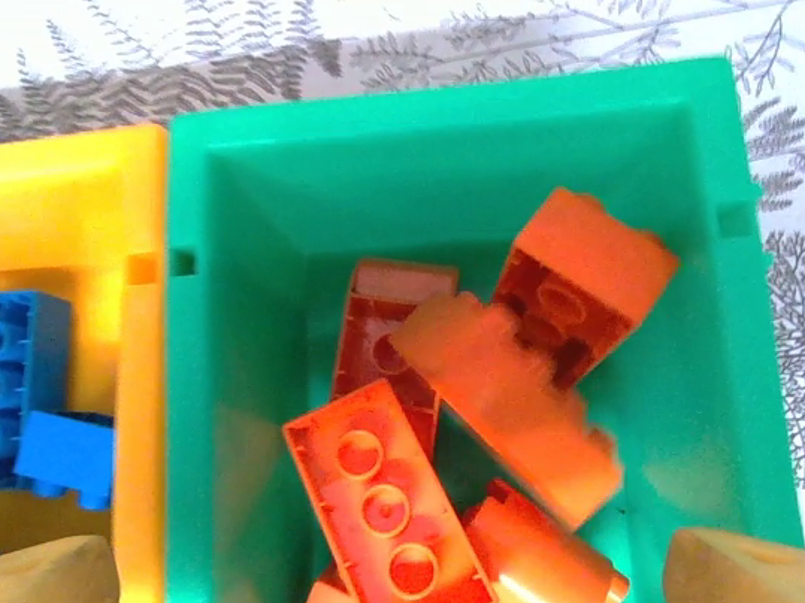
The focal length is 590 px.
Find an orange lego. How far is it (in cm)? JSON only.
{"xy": [411, 569], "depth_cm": 14.3}
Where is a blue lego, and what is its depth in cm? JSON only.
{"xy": [9, 338], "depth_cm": 18.8}
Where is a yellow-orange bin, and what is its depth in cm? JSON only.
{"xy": [56, 215], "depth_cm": 15.6}
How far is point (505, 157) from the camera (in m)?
0.134
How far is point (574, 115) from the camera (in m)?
0.119
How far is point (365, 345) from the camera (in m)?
0.173
